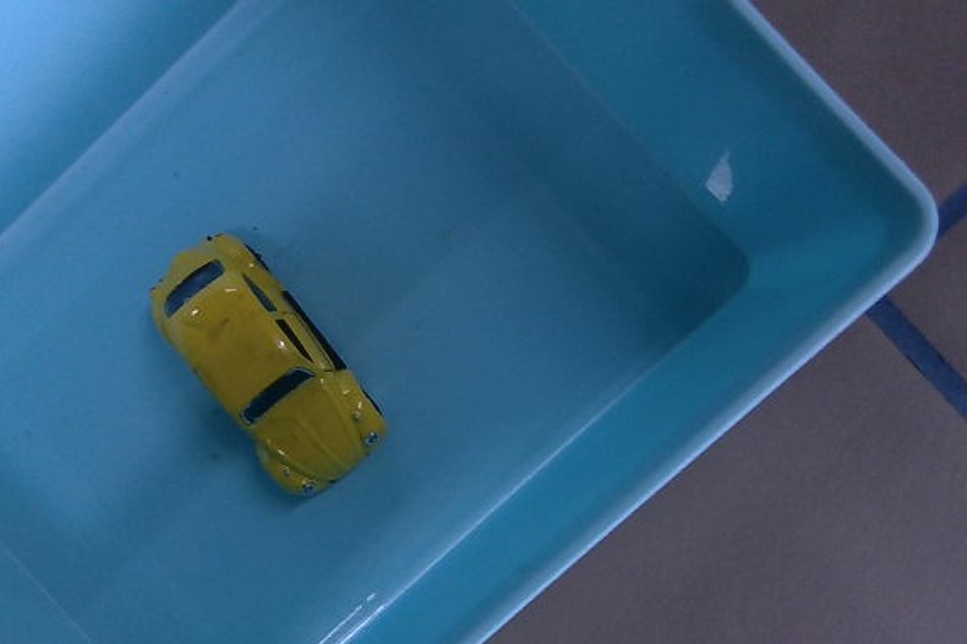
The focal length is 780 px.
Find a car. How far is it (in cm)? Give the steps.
Location: (244, 333)
Endpoints: (181, 254), (347, 472)
Apparent span = sqrt((347 - 181)**2 + (472 - 254)**2) = 274 px
Actual span ~ 10.6 cm
Depth = focal length * actual span / apparent span = 780 * 10.6 / 274 = 30.2 cm
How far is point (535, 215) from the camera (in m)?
0.31
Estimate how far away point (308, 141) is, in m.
0.32
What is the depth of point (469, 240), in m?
0.31
